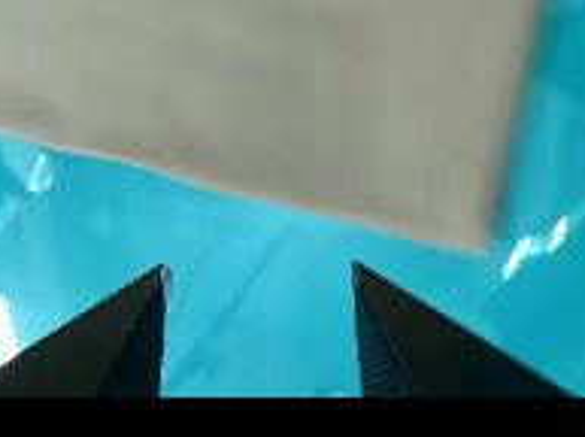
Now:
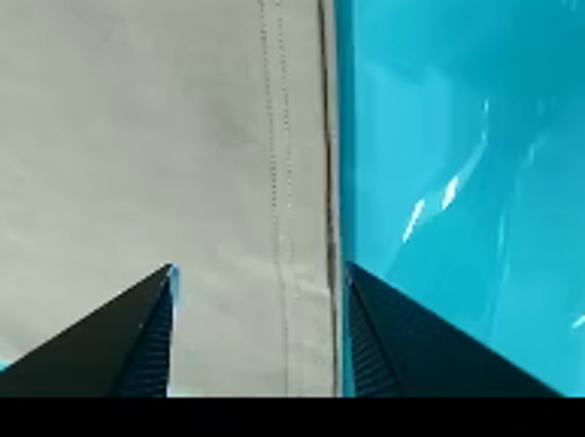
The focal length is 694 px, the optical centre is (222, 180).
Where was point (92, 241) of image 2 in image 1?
[213, 168]
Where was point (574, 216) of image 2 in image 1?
out of view
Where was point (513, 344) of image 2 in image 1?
out of view
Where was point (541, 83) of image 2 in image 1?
out of view
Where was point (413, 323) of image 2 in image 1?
on the gripper
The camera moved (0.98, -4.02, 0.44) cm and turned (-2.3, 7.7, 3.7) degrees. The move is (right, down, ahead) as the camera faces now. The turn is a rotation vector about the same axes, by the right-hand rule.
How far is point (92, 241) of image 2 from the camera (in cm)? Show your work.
In image 1: (213, 168)
Lens distortion: small
Corrected for the turn = (213, 168) rotated by (2.3, -7.7, -3.7) degrees = (117, 143)
Parallax in y = 143 - 241 = -98 px
Pixels from centre = 143 - 180 = -37 px
Depth = (focal length * move down - pixels from centre * move ahead) / parallax = (694 * (-4.02) - (-37) * 0.44) / (-98) = (-2789.88 - (-16.28)) / (-98) = -2773.6 / (-98) = 28.3 cm
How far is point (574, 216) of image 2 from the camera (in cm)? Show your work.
In image 1: out of view, so can't triangulate
Depth by eye ~ 22.1 cm
